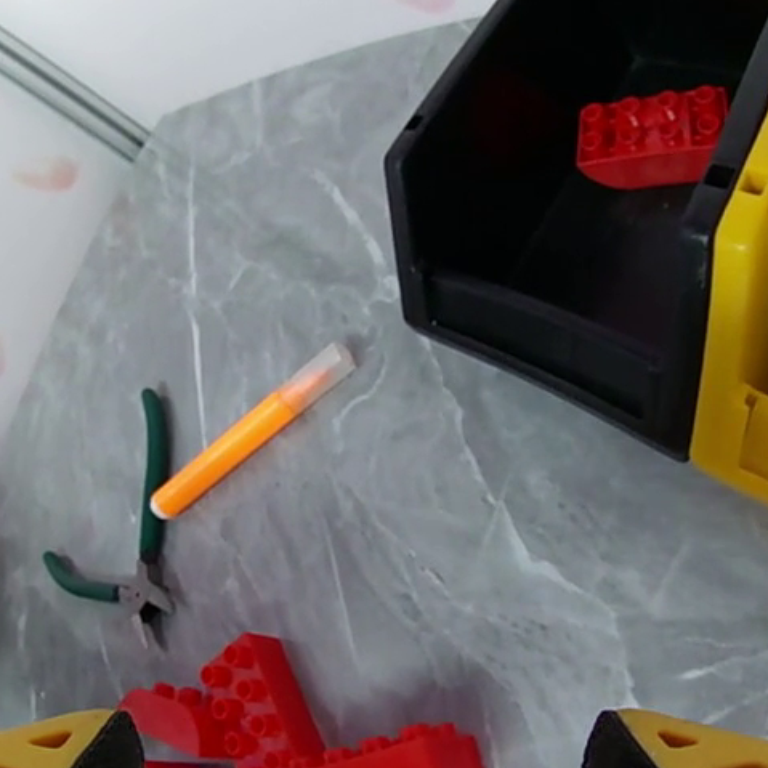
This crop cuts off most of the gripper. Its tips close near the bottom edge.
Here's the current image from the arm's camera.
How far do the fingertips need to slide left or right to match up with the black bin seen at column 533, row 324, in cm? Around 5.1 centimeters to the right.
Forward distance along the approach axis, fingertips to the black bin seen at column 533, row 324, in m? 0.133 meters ahead.
